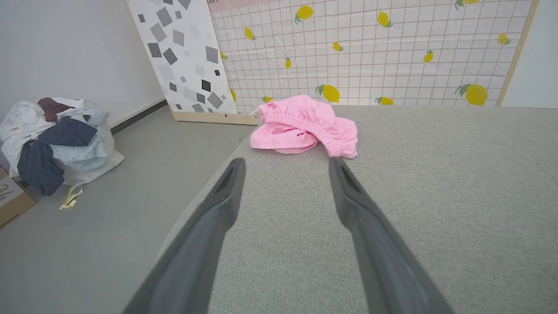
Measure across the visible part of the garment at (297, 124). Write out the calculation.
Actual span ≈ 18.6 cm
Opposite edges: (263, 122), (356, 128)
Apparent span = √((356 - 263)² + (128 - 122)²) = 93 px
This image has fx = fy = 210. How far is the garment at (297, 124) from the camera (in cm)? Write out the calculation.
Distance = focal length · actual span / apparent span = 210 · 18.6 / 93 = 42.0 cm
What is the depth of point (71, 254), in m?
0.777
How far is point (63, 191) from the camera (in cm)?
111.9
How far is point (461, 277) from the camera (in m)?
0.204
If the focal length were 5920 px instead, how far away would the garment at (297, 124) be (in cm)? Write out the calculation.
Distance = focal length · actual span / apparent span = 5920 · 18.6 / 93 = 1184.0 cm
